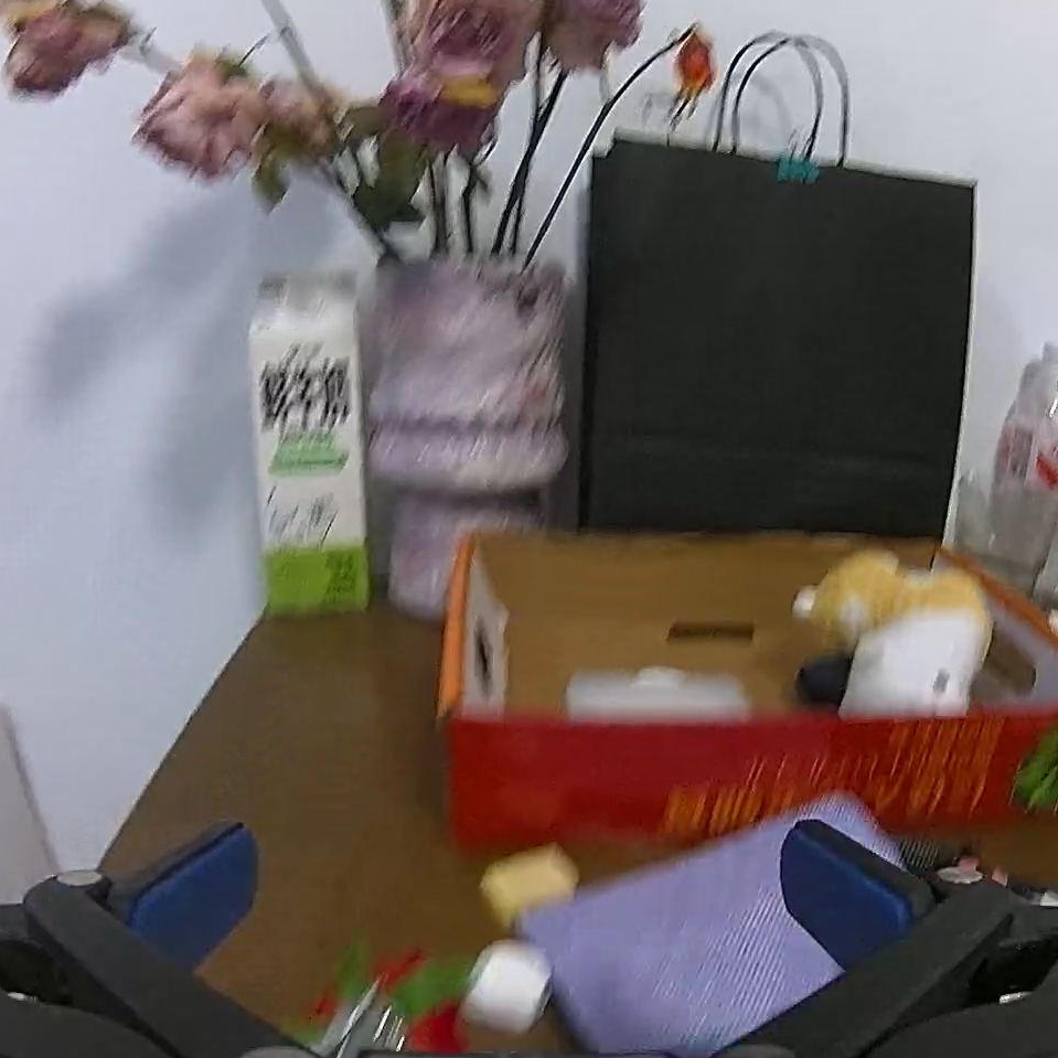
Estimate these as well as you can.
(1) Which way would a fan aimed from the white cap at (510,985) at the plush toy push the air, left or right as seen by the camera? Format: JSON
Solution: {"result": "right"}
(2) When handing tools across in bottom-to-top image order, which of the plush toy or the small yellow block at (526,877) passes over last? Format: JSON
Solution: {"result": "the plush toy"}
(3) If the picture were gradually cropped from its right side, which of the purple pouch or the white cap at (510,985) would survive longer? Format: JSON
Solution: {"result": "the white cap"}
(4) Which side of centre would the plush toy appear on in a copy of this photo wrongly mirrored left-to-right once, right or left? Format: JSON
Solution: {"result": "left"}
